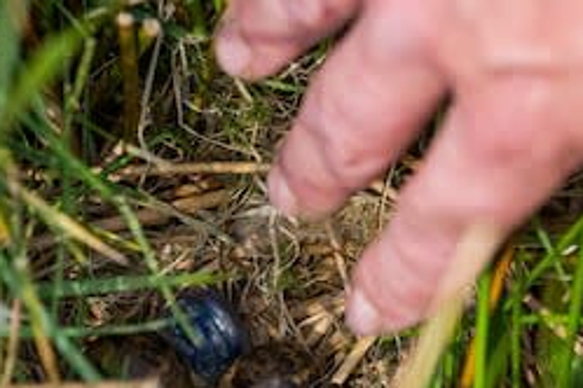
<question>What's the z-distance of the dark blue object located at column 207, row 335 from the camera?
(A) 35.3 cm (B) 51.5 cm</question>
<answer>(B)</answer>
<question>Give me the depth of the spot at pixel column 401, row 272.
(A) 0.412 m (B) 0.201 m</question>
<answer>(A)</answer>
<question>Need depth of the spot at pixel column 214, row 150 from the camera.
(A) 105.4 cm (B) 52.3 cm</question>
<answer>(B)</answer>
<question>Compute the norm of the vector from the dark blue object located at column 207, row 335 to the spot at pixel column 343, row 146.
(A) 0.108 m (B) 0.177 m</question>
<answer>(A)</answer>
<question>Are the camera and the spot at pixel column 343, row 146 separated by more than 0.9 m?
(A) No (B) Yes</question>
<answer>(A)</answer>
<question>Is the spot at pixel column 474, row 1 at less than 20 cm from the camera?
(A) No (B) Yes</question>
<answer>(A)</answer>
